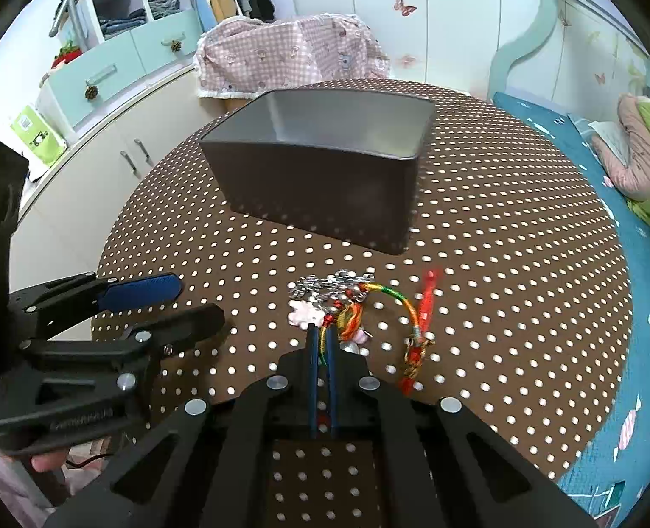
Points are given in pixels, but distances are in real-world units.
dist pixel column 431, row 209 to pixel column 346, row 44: 115.1 cm
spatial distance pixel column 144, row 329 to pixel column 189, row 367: 5.3 cm
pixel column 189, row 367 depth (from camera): 13.1 cm
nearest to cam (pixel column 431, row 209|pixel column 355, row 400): pixel column 355, row 400
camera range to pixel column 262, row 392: 7.1 cm
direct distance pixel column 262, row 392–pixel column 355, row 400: 2.8 cm
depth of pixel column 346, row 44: 85.4 cm
